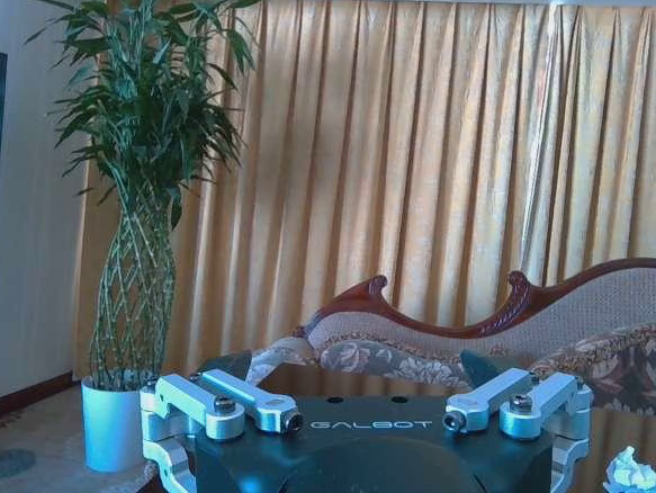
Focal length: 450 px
If I'm looking through this camera, how far away is pixel (x=635, y=11)? Answer: about 2.25 meters
how far away is pixel (x=272, y=55) from the camera in this shot Answer: about 2.51 meters
Estimate how far from the lens pixel (x=369, y=331) is. Answer: about 1.72 meters
How far back from the lens is pixel (x=457, y=36)? Answer: about 2.36 meters
